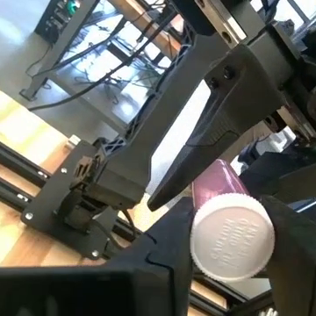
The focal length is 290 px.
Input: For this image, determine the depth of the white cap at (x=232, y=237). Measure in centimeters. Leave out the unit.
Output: 8.2
